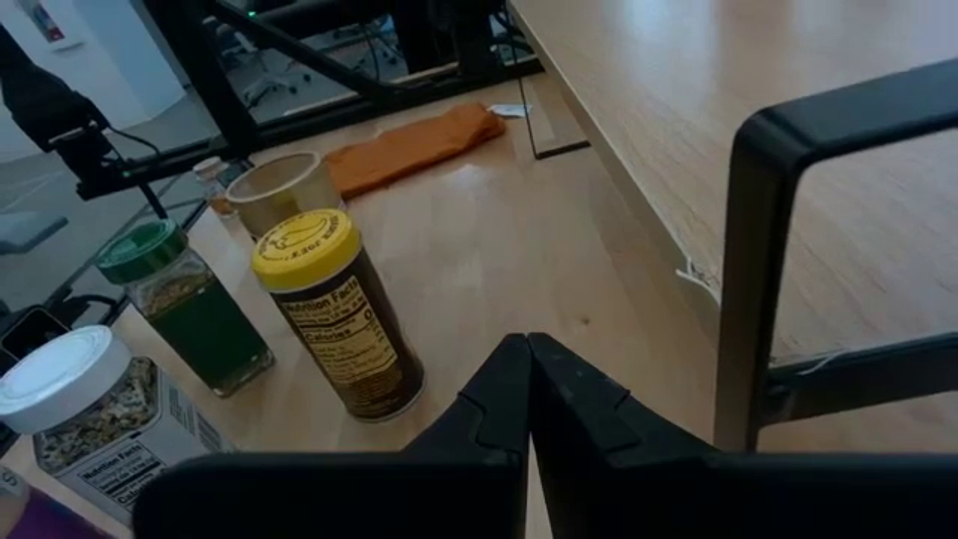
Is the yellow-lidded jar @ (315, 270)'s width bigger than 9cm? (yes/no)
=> no
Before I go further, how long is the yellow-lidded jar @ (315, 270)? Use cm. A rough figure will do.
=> 12cm
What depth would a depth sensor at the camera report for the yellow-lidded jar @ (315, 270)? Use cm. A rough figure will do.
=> 21cm
